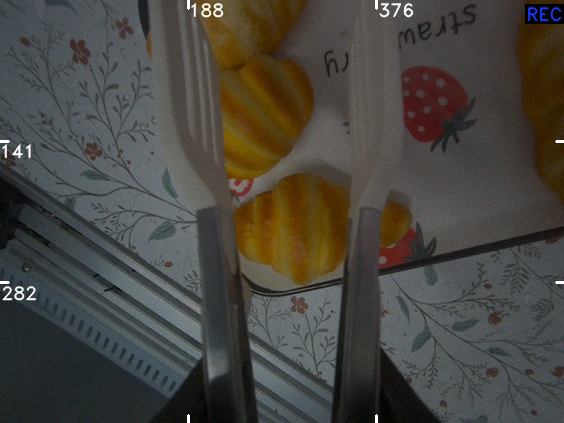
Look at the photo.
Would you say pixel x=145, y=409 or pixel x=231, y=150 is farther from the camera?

pixel x=145, y=409

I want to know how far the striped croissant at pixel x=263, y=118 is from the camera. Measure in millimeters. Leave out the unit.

151

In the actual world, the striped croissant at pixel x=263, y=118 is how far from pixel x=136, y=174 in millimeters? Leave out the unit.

149

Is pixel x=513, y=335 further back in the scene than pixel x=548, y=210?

yes

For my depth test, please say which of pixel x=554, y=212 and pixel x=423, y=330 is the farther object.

pixel x=423, y=330

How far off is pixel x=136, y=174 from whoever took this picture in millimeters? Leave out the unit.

229

